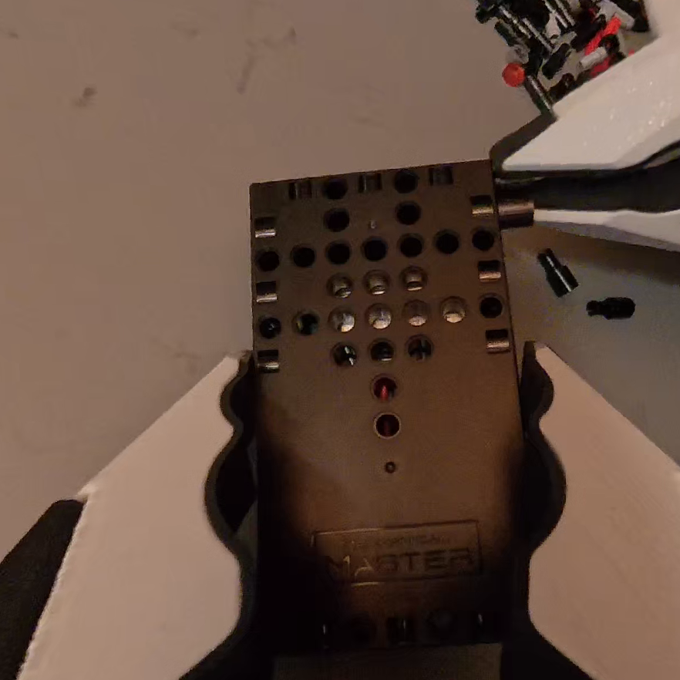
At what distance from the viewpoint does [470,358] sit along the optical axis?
0.427ft

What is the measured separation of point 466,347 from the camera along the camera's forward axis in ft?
0.430

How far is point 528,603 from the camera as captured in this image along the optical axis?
0.070 metres

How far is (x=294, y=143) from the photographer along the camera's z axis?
0.188 meters
